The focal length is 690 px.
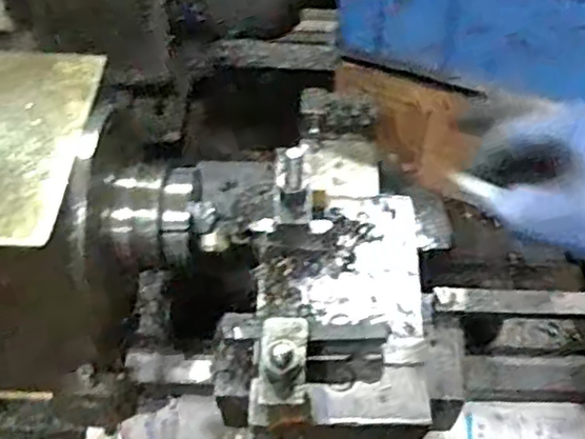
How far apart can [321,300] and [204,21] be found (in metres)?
0.361

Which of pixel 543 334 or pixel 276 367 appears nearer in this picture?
pixel 276 367

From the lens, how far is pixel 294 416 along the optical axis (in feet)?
1.344

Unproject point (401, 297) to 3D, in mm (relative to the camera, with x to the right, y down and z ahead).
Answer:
(76, 54, 481)

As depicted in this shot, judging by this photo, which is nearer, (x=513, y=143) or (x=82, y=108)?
(x=513, y=143)

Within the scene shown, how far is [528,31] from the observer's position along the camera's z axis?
0.564 m

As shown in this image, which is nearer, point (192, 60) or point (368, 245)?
point (368, 245)

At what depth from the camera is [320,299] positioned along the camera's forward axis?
0.482m

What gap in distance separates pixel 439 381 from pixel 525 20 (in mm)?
301

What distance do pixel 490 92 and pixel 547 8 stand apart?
97 mm

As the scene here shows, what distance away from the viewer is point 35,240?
398 millimetres

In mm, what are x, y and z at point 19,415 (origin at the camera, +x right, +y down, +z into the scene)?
(-236, 169, 634)

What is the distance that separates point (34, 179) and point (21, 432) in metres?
0.302

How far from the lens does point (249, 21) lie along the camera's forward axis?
2.393 feet

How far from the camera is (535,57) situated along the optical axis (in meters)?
0.578

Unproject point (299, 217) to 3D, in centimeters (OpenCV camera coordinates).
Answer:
(0.5, -0.2, 48.0)

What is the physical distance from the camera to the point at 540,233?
1.007 ft

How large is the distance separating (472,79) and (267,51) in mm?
383

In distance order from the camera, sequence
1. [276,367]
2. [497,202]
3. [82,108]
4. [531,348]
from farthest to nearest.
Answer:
[531,348], [82,108], [276,367], [497,202]

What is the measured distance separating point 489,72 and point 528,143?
0.979ft

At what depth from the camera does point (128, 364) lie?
52.7 cm

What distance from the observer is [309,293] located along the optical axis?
484 millimetres

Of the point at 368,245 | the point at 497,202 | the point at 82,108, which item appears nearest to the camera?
the point at 497,202
